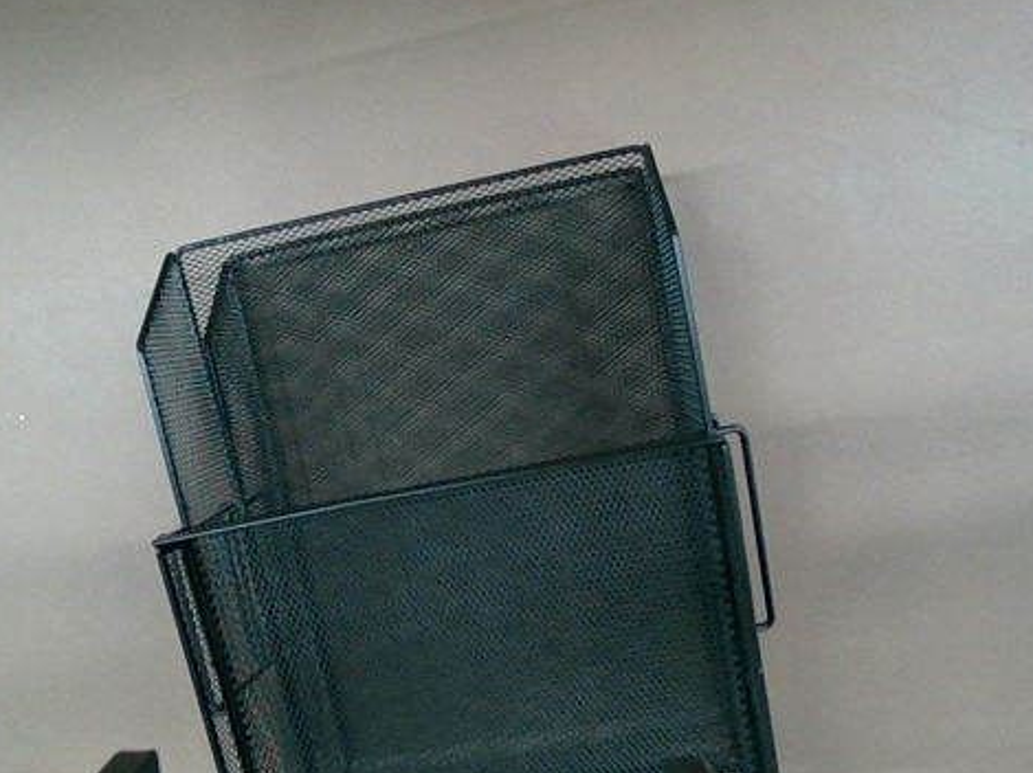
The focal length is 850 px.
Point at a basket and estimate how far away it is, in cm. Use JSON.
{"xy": [458, 563], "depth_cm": 51.3}
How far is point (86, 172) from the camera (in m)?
0.50
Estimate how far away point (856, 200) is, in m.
0.46
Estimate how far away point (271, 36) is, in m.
0.48
